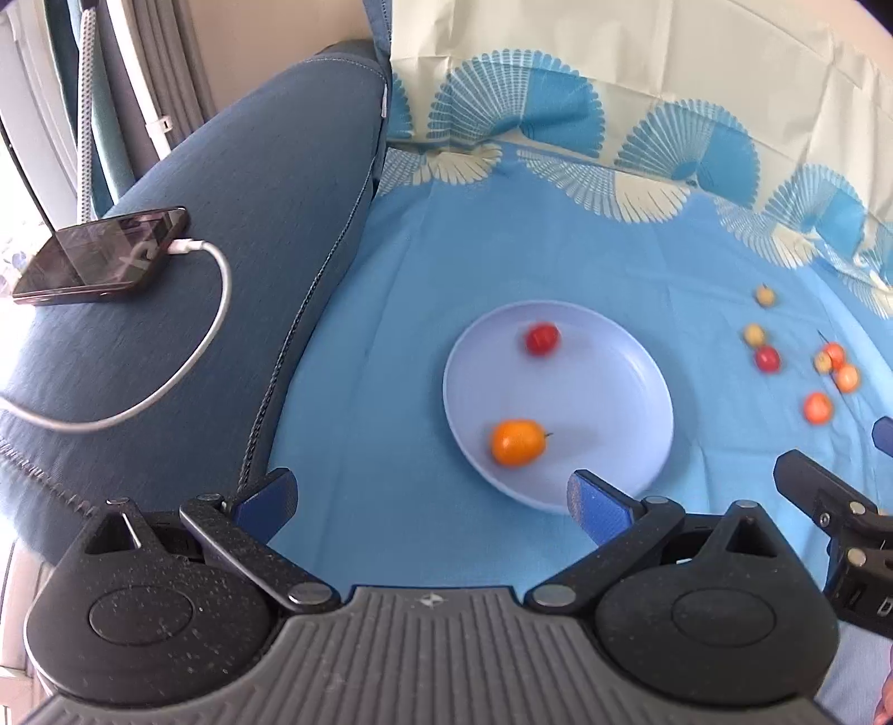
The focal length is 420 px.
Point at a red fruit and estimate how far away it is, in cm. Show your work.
Pixel: (544, 336)
Opposite edges: (525, 339), (560, 339)
Span in pixels = 560 - 525 = 35 px
Real span ≈ 3.2 cm
Distance from the camera = focal length * real span / span in pixels = 420 * 3.2 / 35 = 38.4 cm
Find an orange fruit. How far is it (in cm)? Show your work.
Pixel: (516, 441)
Opposite edges: (490, 443), (546, 443)
Span in pixels = 546 - 490 = 56 px
Real span ≈ 4.1 cm
Distance from the camera = focal length * real span / span in pixels = 420 * 4.1 / 56 = 30.7 cm
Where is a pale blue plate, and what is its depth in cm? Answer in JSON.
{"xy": [600, 394], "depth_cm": 34.1}
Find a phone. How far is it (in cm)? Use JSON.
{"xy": [100, 260], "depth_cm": 19.8}
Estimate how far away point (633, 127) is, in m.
0.480
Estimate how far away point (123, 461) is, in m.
0.169
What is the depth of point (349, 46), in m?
0.544
